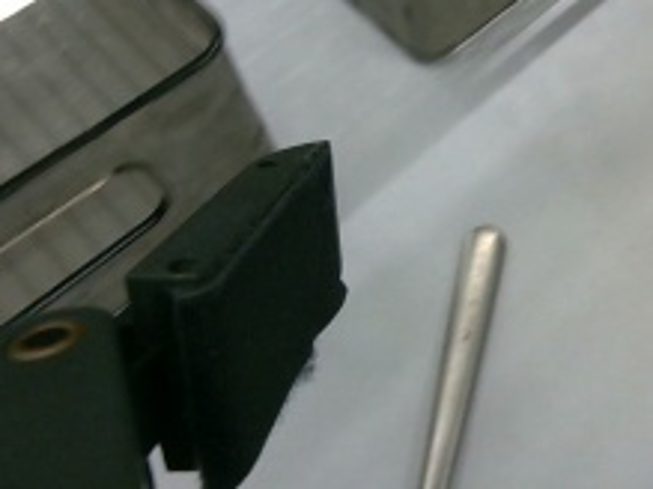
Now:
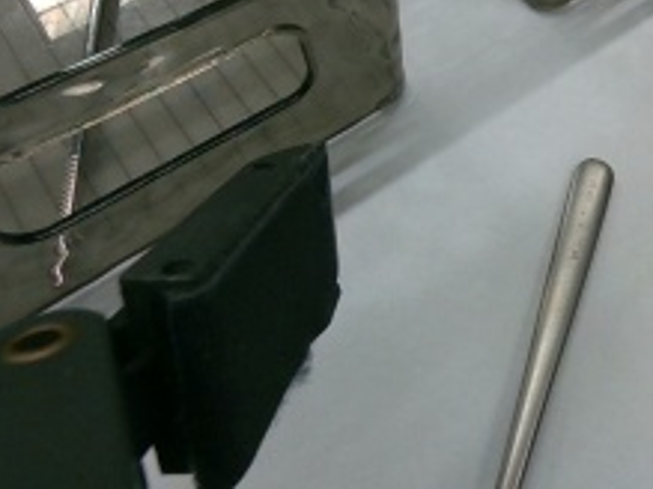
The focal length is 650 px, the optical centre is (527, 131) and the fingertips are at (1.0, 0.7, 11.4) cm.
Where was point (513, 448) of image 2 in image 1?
out of view
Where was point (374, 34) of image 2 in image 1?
[226, 143]
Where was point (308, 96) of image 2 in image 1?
[168, 215]
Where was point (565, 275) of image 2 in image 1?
[457, 360]
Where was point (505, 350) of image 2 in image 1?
[403, 444]
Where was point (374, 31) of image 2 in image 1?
[226, 140]
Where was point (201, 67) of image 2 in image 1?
[43, 219]
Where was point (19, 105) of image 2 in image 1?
out of view
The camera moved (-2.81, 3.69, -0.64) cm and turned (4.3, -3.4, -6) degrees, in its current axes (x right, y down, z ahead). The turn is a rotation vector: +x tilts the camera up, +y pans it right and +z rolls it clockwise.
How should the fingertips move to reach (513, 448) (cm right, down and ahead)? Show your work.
Match in image 1: out of view, so can't triangulate
Depth: about 16.9 cm
Right of the camera = (x - centre x) * depth / focal length = (513 - 527) * 16.9 / 650 = -0.4 cm
Down from the camera = (y - centre y) * depth / focal length = (448 - 131) * 16.9 / 650 = 8.2 cm
From the fingertips = (right, down, depth) - fingertips = (-0.4, 8.2, 16.9) - (1.0, 0.7, 11.4) = (-1.4, 7.5, 5.5) cm
Between the fingers? no
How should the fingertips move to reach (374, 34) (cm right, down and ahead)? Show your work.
Match in image 1: (226, 143)
Lens distortion: small
Without the rotation = (226, 143) rotated by (-4.3, 3.4, 6) degrees = (269, 162)
Parallax in y = 162 - 34 = 128 px
Pixels from centre = 162 - 131 = 31 px
Depth = (focal length * move down - pixels from centre * move ahead) / parallax = (650 * 3.69 - 31 * (-0.64)) / 128 = (2398.5 - (-19.84)) / 128 = 2418.34 / 128 = 18.9 cm
Right of the camera = (x - centre x) * depth / focal length = (374 - 527) * 18.9 / 650 = -4.4 cm
Down from the camera = (y - centre y) * depth / focal length = (34 - 131) * 18.9 / 650 = -2.8 cm
From the fingertips = (right, down, depth) - fingertips = (-4.4, -2.8, 18.9) - (1.0, 0.7, 11.4) = (-5.4, -3.5, 7.5) cm
Between the fingers? no
